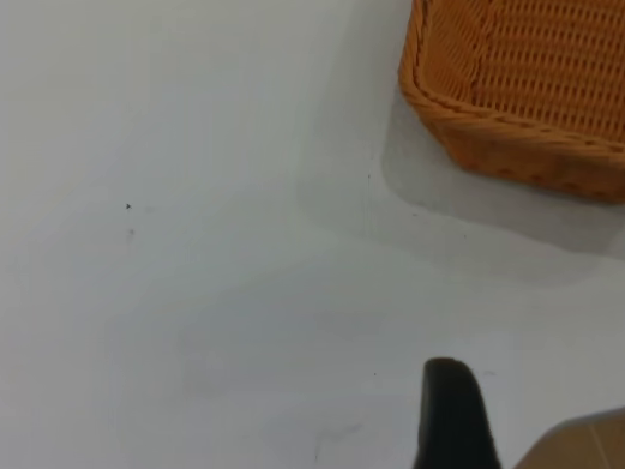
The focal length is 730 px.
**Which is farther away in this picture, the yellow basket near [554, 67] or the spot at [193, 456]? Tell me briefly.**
The yellow basket near [554, 67] is more distant.

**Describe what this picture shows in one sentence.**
A brown woven basket sits on a white, lightly marked surface, with a dark gripper finger and part of a tan object at the bottom edge.

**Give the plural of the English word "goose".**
Geese

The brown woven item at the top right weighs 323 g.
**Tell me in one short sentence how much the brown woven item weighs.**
The brown woven item weighs 323 g.

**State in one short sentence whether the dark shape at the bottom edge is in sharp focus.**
No, the dark shape at the bottom edge looks blurry.

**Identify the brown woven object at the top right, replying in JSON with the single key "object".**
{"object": "basket"}

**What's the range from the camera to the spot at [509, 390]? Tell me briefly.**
Around 0.420 m.

